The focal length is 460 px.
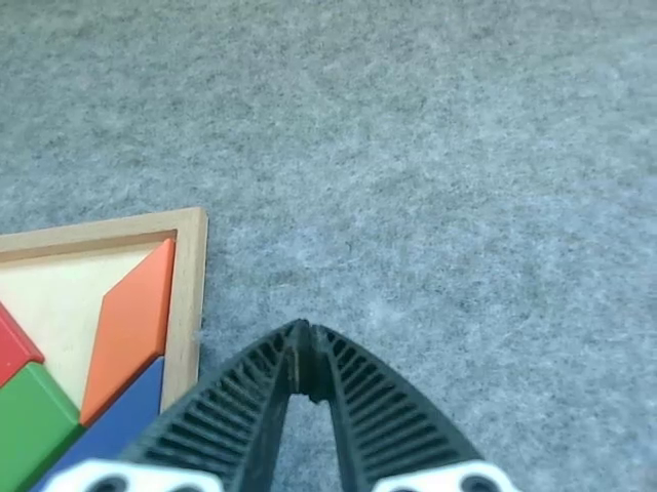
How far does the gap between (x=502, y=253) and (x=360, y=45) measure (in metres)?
0.14

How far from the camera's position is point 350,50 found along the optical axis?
0.24 meters

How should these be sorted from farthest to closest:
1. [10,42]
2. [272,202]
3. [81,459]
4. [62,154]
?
[10,42] → [62,154] → [272,202] → [81,459]

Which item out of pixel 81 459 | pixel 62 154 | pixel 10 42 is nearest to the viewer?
pixel 81 459

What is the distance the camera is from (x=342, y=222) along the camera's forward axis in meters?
0.20

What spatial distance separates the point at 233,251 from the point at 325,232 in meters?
0.04

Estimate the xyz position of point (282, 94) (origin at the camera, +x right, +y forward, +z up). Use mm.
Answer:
(-30, 236, 77)

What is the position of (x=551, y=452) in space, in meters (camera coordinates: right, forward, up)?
(0.066, 0.145, -0.065)

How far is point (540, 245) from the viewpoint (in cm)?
17.8

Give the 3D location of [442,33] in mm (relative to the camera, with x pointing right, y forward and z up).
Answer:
(52, 240, 110)

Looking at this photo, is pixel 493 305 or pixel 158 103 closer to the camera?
pixel 493 305

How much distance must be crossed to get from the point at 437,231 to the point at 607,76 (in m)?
0.11

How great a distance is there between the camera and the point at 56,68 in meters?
0.27

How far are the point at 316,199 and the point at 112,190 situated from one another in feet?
0.33

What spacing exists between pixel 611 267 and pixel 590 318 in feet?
0.07

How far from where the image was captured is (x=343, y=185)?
20.4 cm

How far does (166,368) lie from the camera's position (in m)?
0.17

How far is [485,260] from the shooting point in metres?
0.18

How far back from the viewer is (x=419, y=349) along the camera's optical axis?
6.54 inches

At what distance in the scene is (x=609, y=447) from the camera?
0.471 feet

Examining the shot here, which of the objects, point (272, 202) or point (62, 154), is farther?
point (62, 154)

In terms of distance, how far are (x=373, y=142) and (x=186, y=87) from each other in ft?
0.36

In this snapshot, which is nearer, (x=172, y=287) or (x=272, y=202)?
(x=172, y=287)
